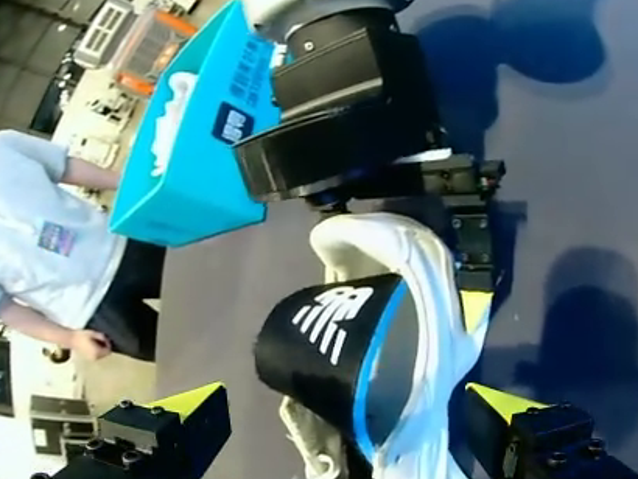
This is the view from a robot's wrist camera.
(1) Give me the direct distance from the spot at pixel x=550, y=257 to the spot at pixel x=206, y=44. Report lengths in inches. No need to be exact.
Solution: 25
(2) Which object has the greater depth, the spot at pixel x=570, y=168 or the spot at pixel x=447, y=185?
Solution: spot at pixel x=570, y=168
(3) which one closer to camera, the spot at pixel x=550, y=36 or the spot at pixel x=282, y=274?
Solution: spot at pixel x=550, y=36
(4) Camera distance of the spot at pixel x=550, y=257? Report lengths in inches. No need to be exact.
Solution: 7
